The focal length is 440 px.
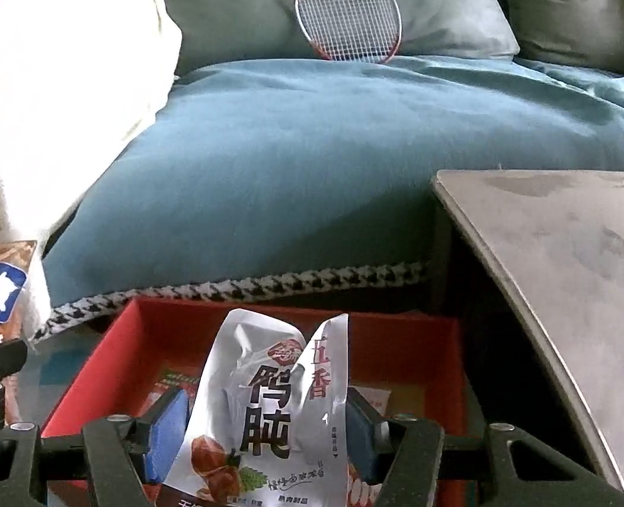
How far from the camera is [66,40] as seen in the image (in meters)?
0.40

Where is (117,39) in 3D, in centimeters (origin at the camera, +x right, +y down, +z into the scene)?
(-25.3, -29.8, 50.5)

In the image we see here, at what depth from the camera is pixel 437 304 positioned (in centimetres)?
41.9

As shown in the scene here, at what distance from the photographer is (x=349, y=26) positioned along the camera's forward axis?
763 mm

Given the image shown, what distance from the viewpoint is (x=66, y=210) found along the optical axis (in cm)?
39.5

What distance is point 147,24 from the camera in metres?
0.61

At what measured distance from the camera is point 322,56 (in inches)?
29.93

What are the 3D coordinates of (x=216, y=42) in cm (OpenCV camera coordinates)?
(-17.1, -40.7, 76.1)

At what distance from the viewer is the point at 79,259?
14.17 inches

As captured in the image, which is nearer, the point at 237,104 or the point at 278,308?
the point at 278,308

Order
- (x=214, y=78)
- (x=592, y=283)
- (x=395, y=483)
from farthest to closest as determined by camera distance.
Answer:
(x=214, y=78) > (x=592, y=283) > (x=395, y=483)

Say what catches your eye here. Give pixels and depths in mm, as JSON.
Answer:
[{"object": "white blanket", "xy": [18, 121], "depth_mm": 316}, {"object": "red badminton racket", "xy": [346, 11], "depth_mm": 762}, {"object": "red box", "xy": [124, 340], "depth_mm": 356}, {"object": "teal sofa", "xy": [326, 162], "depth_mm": 377}, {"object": "grey stone counter", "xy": [622, 263], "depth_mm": 249}, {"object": "silver snack pouch", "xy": [275, 411], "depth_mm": 130}]

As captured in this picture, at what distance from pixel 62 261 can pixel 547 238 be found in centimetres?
40.1

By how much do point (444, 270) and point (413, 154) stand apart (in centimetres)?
10.9

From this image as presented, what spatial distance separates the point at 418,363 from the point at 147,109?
47.2 centimetres

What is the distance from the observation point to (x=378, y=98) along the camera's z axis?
0.53 m

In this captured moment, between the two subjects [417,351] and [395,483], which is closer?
[395,483]

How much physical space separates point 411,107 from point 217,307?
1.035 ft
